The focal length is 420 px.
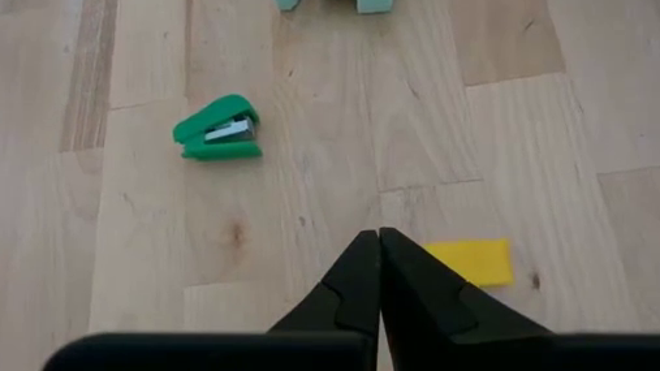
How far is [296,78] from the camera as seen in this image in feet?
0.712

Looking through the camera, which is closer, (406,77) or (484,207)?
(484,207)

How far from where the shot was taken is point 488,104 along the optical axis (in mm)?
197

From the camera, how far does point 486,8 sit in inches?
8.30

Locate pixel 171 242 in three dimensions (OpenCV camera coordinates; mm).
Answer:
(-76, 27, 203)

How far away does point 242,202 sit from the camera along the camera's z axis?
203 millimetres

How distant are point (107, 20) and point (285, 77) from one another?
122 mm

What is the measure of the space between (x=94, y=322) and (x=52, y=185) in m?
0.077

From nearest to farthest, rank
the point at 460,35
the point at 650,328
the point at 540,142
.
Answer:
1. the point at 650,328
2. the point at 540,142
3. the point at 460,35

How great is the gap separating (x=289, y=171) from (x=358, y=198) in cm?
3.6

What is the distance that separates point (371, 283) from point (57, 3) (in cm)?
28.6

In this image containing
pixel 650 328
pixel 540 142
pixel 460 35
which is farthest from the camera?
pixel 460 35

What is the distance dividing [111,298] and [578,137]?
0.748ft

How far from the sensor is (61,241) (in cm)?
21.2

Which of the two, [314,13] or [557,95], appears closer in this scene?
[557,95]

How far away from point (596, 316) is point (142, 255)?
0.657ft

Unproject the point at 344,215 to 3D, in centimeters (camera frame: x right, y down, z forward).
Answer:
(0.7, 1.4, 19.3)

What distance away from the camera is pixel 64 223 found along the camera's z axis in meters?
0.215

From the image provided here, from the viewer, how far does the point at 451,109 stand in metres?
0.199

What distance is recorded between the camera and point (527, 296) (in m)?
0.172

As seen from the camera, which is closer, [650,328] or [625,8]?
[650,328]

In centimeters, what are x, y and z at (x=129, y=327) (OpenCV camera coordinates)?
(-9.2, 6.5, 19.4)

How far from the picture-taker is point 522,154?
0.188 meters
